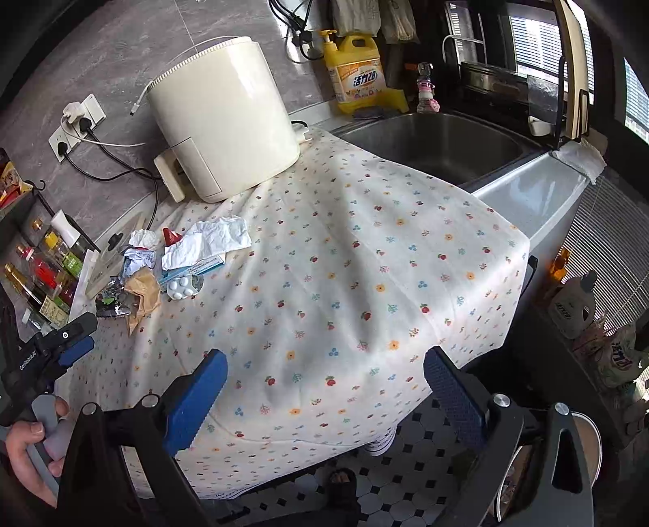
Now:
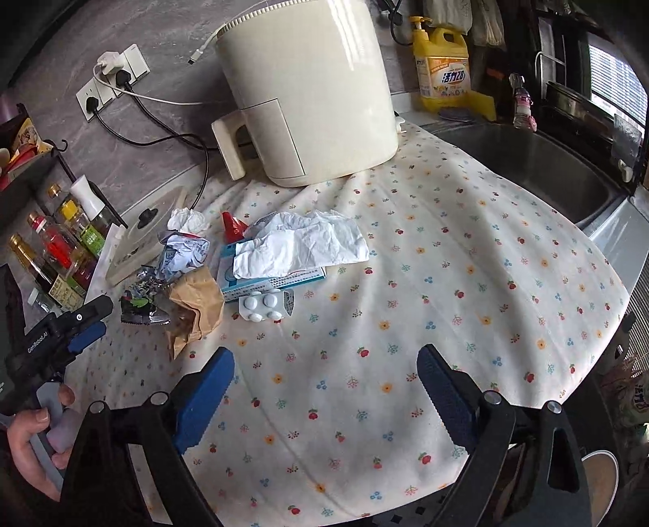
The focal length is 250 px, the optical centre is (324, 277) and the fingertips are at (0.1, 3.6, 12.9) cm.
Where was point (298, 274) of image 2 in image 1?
[203, 262]
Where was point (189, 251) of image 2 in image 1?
[140, 259]
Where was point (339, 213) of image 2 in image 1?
[236, 216]
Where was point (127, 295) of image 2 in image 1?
[100, 296]
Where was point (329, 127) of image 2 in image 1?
[234, 151]
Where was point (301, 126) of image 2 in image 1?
[212, 154]
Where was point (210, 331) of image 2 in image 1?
[151, 310]
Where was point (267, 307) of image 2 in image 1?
[182, 286]
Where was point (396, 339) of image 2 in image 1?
[261, 297]
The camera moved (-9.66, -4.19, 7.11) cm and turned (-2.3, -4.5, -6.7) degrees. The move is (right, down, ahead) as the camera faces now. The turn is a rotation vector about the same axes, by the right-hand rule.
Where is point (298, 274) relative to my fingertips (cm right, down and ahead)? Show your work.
Same point in image 1: (203, 262)
Lens distortion: too large to triangulate
Depth by eye ≈ 21.7 cm
Right of the camera = (x − centre x) × depth / focal length = (298 − 324) × 21.7 / 250 = -2.3 cm
Down from the camera = (y − centre y) × depth / focal length = (274 − 277) × 21.7 / 250 = -0.3 cm
Offset = (right, down, depth) − fingertips = (-2.3, -0.3, 21.7) − (0.1, 3.6, 12.9) = (-2.4, -3.9, 8.8) cm
Would the fingertips close on that exact spot? no
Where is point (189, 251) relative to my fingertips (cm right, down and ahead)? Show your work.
Same point in image 1: (140, 259)
Lens distortion: too large to triangulate
Depth by eye ≈ 25.3 cm
Right of the camera ≈ -15.3 cm
Down from the camera ≈ -3.0 cm
Offset = (right, down, depth) − fingertips = (-15.3, -3.0, 25.3) − (0.1, 3.6, 12.9) = (-15.4, -6.6, 12.4) cm
Would the fingertips close on that exact spot? no
